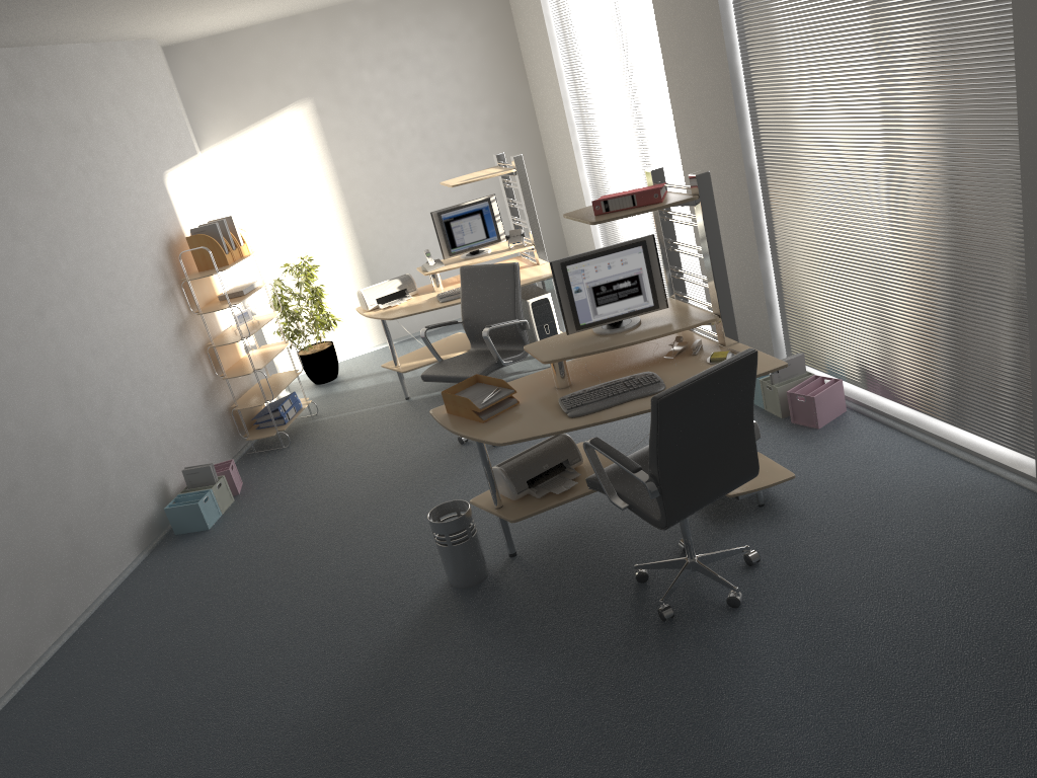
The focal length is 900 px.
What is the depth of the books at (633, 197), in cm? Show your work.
Edge pixels: (592, 207), (666, 191)
Physical size: about 36.2 cm
Size in pixels = sqrt((666 - 592)^2 + (207 - 191)^2) = 76 px
Depth = focal length * physical size / size in pixels = 900 * 36.2 / 76 = 428.7 cm
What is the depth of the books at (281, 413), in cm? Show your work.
Edge pixels: (255, 426), (300, 400)
Physical size: about 39.7 cm
Size in pixels = sqrt((300 - 255)^2 + (426 - 400)^2) = 52 px
Depth = focal length * physical size / size in pixels = 900 * 39.7 / 52 = 687.1 cm
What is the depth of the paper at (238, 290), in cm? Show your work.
Edge pixels: (218, 299), (256, 285)
Physical size: about 30.3 cm
Size in pixels = sqrt((256 - 218)^2 + (299 - 285)^2) = 40 px
Depth = focal length * physical size / size in pixels = 900 * 30.3 / 40 = 681.8 cm
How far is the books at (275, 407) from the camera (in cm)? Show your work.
Edge pixels: (254, 424), (298, 397)
Physical size: about 40.2 cm
Size in pixels = sqrt((298 - 254)^2 + (424 - 397)^2) = 52 px
Depth = focal length * physical size / size in pixels = 900 * 40.2 / 52 = 695.8 cm
